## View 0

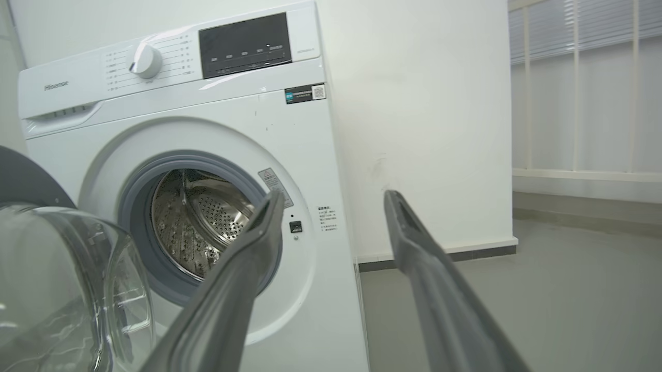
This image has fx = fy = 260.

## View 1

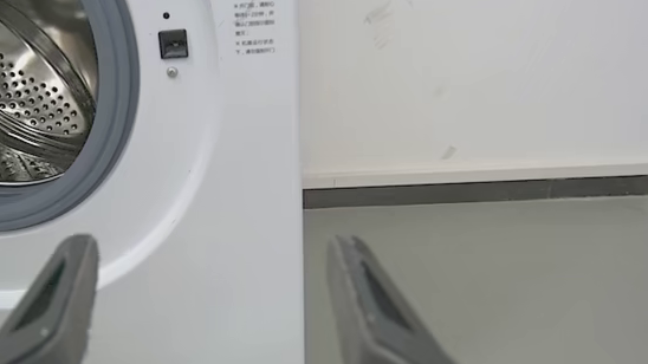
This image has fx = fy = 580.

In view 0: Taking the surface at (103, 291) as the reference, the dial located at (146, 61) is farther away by 6.5 cm.
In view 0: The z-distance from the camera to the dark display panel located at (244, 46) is 41.0 cm.
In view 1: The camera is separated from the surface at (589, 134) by 116.1 cm.
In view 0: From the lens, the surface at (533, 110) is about 125.5 cm away.
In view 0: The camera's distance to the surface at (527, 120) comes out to 127.7 cm.
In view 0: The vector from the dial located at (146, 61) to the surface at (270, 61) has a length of 20.8 cm.
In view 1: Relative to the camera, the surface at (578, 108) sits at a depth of 113.5 cm.
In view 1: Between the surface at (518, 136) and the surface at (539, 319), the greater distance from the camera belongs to the surface at (518, 136).
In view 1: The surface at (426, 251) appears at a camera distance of 105.8 cm.
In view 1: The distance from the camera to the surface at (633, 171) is 119.3 cm.
